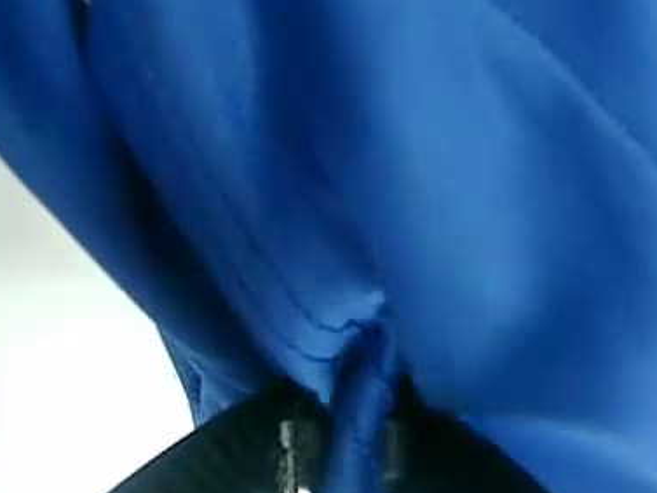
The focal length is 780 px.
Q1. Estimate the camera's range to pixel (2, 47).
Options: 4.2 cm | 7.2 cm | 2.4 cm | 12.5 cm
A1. 12.5 cm

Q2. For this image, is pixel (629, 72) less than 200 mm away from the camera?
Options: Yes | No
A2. Yes

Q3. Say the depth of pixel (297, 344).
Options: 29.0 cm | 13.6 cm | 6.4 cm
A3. 13.6 cm

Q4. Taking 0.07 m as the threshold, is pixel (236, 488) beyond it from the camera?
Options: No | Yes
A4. Yes

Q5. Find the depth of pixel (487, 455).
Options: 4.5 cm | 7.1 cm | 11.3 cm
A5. 11.3 cm

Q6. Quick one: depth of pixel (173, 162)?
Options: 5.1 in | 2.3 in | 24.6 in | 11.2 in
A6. 5.1 in

